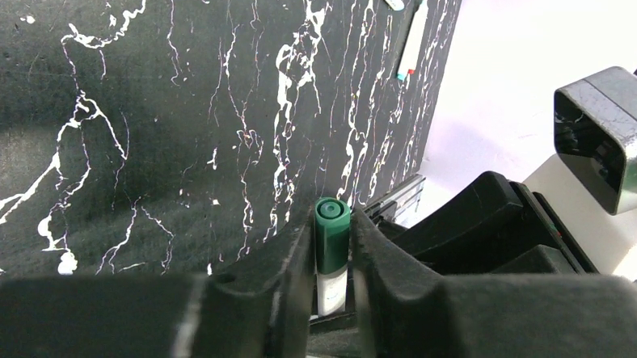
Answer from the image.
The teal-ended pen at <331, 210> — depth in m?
0.119
